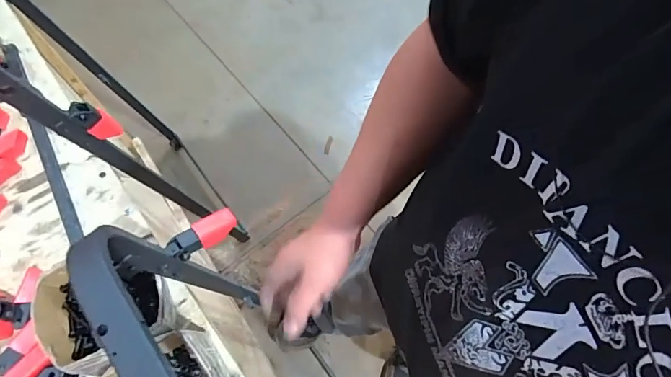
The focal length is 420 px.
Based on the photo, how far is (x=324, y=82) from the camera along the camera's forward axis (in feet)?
6.434

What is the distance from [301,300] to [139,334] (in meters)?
0.173

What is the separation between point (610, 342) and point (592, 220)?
72 millimetres

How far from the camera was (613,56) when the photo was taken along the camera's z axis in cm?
21.0

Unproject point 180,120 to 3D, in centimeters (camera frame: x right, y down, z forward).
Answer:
(-63.0, -27.6, 170.1)

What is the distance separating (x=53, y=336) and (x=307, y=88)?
156.4 cm

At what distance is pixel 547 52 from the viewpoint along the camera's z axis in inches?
9.27

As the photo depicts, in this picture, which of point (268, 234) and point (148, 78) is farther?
point (148, 78)

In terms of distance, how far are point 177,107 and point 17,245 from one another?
1.149 m

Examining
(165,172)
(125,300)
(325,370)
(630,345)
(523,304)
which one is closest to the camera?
(630,345)

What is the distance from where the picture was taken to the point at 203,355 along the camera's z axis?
1.762 feet

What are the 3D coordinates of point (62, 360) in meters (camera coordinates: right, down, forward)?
(-0.354, 0.223, 0.542)

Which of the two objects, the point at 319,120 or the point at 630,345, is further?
the point at 319,120

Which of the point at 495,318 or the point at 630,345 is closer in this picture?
the point at 630,345

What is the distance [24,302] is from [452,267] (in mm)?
623

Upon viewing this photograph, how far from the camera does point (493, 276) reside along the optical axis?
0.286m

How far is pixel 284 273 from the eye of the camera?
0.476 m

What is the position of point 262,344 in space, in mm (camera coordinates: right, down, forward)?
(-221, 472, 1263)

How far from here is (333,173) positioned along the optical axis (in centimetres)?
162.8

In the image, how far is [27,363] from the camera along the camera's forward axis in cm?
57.1

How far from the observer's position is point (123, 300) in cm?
31.7

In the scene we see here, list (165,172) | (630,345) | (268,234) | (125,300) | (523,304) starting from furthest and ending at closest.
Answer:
(165,172) → (268,234) → (125,300) → (523,304) → (630,345)

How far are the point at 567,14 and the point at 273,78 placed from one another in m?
1.809
